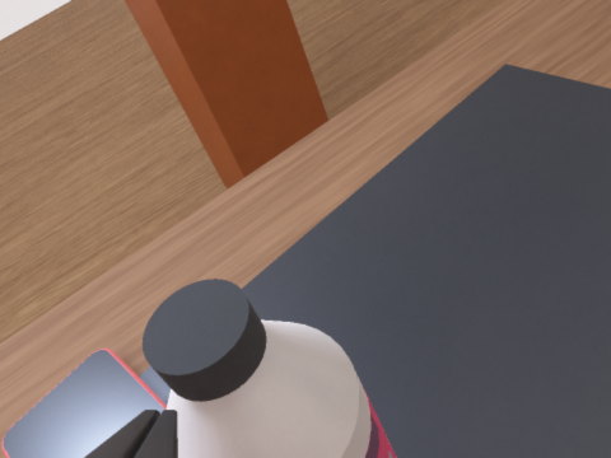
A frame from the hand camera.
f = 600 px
(1) How far does the camera sit from the bottle seen at x=256, y=382? Tell me briefly.
Solution: Roughly 0.5 ft.
(2) distance camera pixel x=435, y=194
Tell me briefly.
Solution: Around 1.2 ft.
(3) How far does the camera sit from pixel x=336, y=87? Tell me briefly.
Solution: It's about 7.5 ft away.
(4) Tell me how far into the scene pixel x=164, y=220 sits, measured from the camera. Tell me briefly.
Solution: It's roughly 6.7 ft from the lens.
(5) Tell me which of pixel x=147, y=241 and pixel x=117, y=166 sits nearer to the lens. Tell me briefly.
Solution: Should be pixel x=147, y=241.
(6) What distance separates pixel x=486, y=163 from the camera? Tell me briefly.
Solution: Pixel x=486, y=163 sits about 1.2 ft away.
